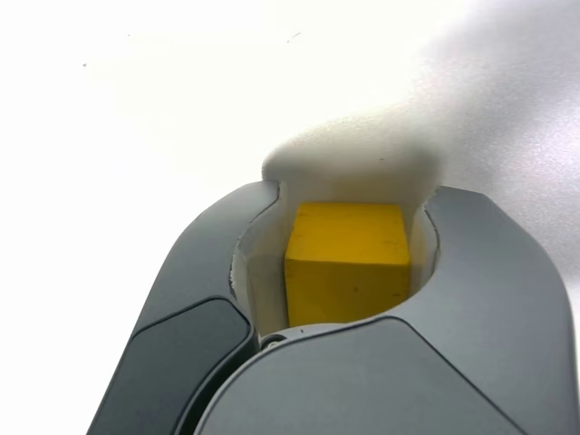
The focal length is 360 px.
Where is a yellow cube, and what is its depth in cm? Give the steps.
Pixel: (347, 263)
Edges: (285, 265), (408, 256)
Span in pixels = √((408 − 285)² + (265 − 256)²) = 123 px
Real span ≈ 3.7 cm
Depth = focal length × real span / span in pixels = 360 × 3.7 / 123 = 10.8 cm
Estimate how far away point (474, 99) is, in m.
0.11
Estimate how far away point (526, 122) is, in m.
0.11
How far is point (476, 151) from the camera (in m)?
0.12
